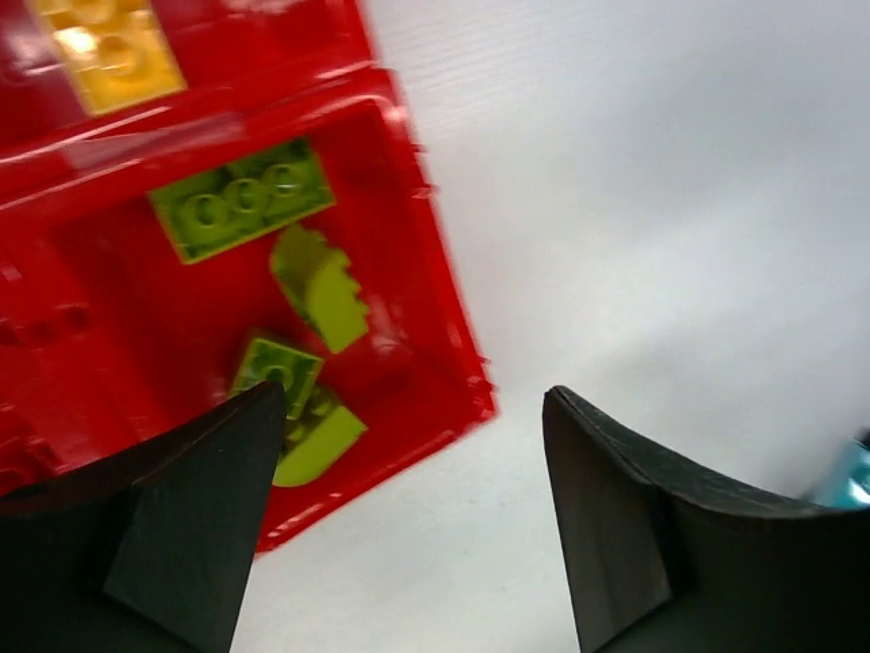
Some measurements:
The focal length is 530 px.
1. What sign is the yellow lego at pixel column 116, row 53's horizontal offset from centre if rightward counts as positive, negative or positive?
Negative
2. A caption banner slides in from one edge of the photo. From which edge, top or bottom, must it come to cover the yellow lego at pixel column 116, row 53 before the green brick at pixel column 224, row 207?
Top
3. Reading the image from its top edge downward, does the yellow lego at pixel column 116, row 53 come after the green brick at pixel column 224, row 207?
No
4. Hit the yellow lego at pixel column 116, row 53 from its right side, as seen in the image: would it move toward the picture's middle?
No
